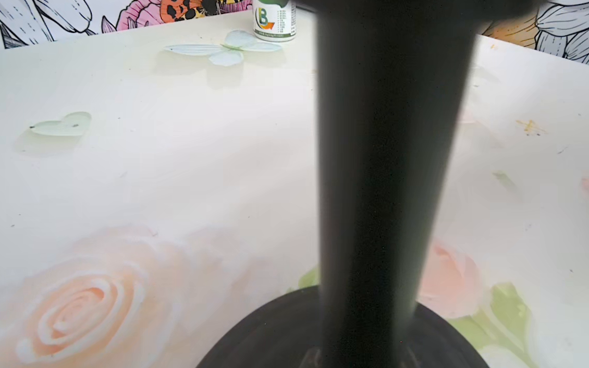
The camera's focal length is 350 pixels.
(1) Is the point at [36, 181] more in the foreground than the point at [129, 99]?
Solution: Yes.
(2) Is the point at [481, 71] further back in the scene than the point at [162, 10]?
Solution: No.
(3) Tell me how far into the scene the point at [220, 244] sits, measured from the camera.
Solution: Roughly 0.187 metres.
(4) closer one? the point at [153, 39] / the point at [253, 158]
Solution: The point at [253, 158].
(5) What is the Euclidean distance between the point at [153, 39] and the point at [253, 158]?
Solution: Roughly 0.247 metres.
